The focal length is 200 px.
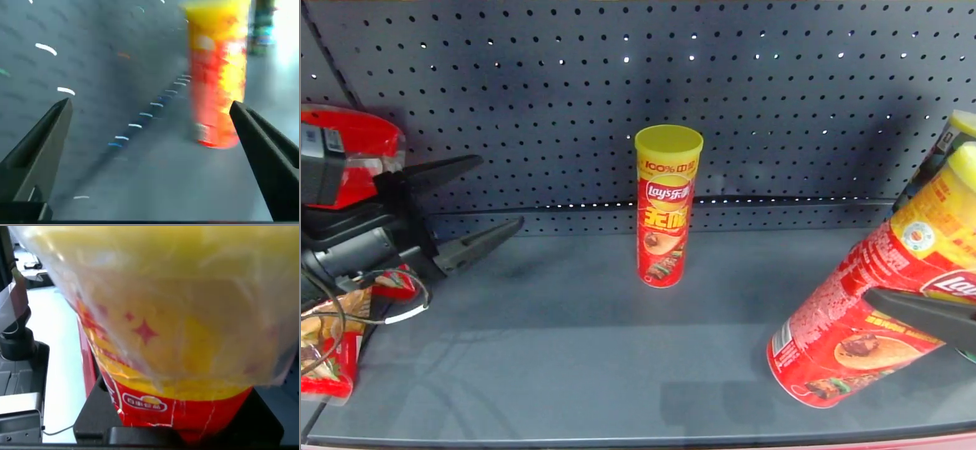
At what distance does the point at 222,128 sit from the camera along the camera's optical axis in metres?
0.31

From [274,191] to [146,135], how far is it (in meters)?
0.27

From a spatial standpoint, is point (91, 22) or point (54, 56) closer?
point (54, 56)

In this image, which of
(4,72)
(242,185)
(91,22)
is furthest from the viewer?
(242,185)

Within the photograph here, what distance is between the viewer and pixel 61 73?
0.703 ft

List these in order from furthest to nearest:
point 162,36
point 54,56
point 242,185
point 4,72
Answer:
point 162,36, point 242,185, point 54,56, point 4,72

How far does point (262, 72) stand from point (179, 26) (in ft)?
0.84

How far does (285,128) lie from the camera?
13.66 inches

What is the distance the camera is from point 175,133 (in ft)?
1.27

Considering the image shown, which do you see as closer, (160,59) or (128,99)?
(128,99)

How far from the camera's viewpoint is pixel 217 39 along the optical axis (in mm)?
243

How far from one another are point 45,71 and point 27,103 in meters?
0.04

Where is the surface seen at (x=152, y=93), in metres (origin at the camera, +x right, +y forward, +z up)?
(0.005, 0.368, 0.032)

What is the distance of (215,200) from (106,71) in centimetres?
21.7

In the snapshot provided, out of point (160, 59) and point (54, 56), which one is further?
point (160, 59)

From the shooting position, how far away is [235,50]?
258 mm

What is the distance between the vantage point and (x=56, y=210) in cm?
23.2

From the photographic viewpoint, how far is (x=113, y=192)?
0.30m

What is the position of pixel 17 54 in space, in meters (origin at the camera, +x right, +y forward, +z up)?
(-0.117, 0.176, 0.051)

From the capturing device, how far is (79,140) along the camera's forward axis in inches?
9.75

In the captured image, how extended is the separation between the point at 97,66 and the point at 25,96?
0.10 metres

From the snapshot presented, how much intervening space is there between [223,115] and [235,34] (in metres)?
0.11

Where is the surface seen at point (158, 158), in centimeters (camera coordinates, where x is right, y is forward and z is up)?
(1.3, 34.4, -7.8)
